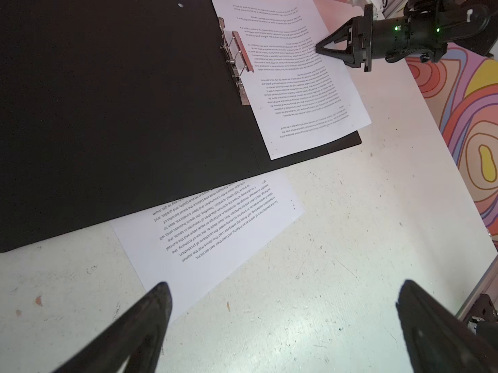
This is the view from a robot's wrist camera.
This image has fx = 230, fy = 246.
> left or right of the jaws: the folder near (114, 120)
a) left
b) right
a) left
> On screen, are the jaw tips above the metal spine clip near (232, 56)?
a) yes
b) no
b) no
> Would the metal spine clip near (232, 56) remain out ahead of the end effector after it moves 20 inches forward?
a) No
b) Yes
a) No
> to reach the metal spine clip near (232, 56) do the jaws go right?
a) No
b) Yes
a) No
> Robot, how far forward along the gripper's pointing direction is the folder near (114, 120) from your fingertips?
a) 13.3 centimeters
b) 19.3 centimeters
b) 19.3 centimeters
